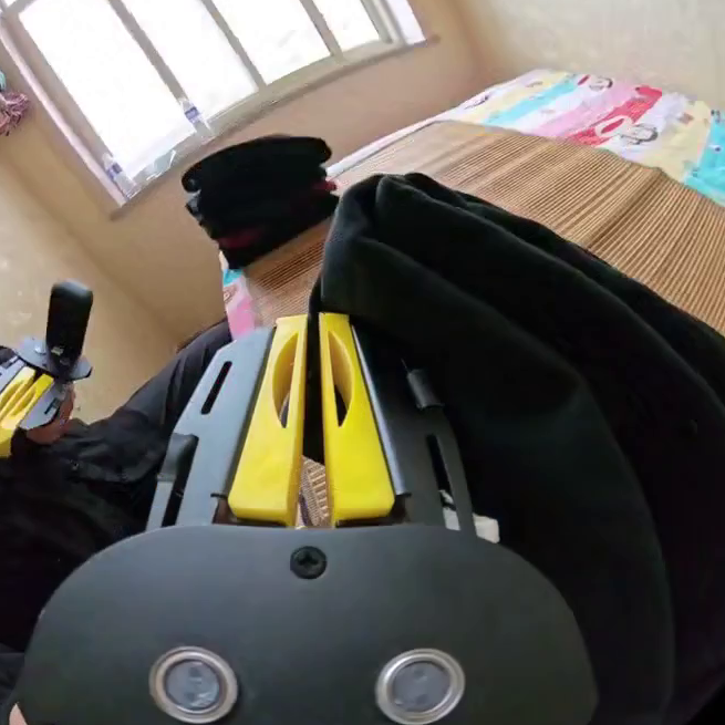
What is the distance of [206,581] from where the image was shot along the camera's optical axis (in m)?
0.042

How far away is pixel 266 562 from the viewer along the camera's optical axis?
0.153ft

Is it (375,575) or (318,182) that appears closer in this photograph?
(375,575)

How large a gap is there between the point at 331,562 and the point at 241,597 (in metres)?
0.016

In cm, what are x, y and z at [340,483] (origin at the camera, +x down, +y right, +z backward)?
(2.7, -0.4, -6.8)

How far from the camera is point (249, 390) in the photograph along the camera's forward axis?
0.082 m

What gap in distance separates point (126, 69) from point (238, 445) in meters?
1.868

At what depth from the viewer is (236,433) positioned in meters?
0.071

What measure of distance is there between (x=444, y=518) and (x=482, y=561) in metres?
0.014

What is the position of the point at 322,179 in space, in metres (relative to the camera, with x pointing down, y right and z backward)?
(-0.422, -0.081, -0.633)

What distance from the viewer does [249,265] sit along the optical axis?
743mm

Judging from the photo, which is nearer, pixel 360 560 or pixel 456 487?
pixel 360 560

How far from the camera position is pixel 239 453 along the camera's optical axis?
6.8 cm

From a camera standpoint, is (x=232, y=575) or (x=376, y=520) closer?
(x=232, y=575)

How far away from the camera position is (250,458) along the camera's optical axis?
0.068 metres

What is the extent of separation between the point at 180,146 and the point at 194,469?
170.2 centimetres

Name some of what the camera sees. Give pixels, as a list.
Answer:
- ribbed straw mat (663,214)

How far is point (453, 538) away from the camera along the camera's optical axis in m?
0.054
